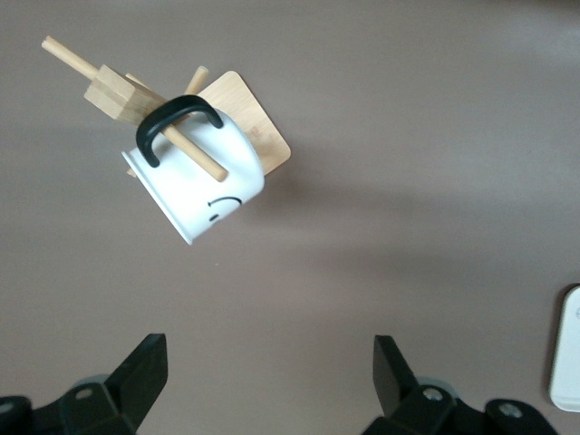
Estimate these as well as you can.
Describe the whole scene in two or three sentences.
A white mug with a black handle and a simple face drawn on it hangs on a light wooden stand with pegs, all on a plain grey-brown surface. A white object is partly visible at the right edge. Two black gripper fingers reach in from the bottom of the photo.
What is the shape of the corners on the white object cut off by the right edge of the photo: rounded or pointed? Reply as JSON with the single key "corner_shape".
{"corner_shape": "rounded"}
displacement to the cup at (x=196, y=177), fingertip origin, gripper axes
[millimetres] A rough figure will do.
Should be 65 mm to the left, 87 mm up and 116 mm forward.
